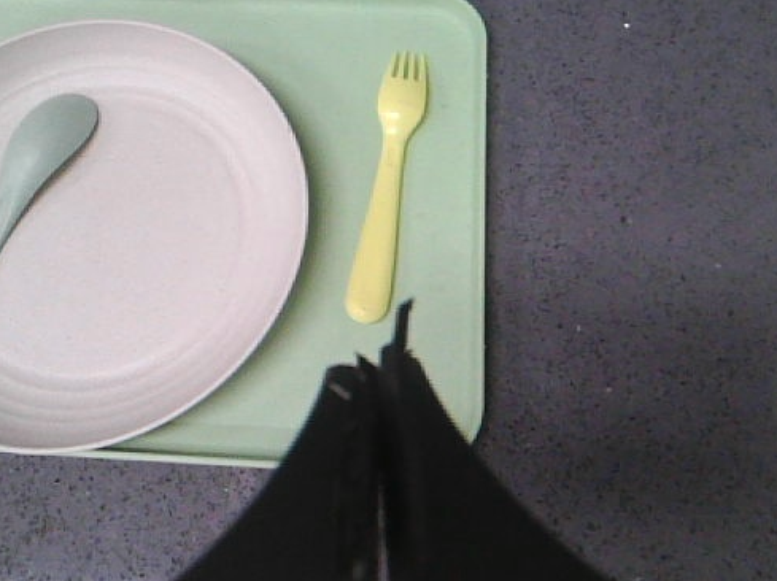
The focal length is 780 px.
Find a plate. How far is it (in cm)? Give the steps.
Pixel: (145, 273)
Edge pixels: (82, 23), (82, 448)
Apparent span = 448 − 23 = 425 px
Physical span ≈ 22.2 cm
Distance from the camera = focal length × physical span / apparent span = 780 × 22.2 / 425 = 40.7 cm
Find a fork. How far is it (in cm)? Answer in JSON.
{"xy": [405, 80], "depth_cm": 43.2}
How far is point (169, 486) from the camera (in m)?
0.368
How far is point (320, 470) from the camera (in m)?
0.083
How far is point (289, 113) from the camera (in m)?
0.437
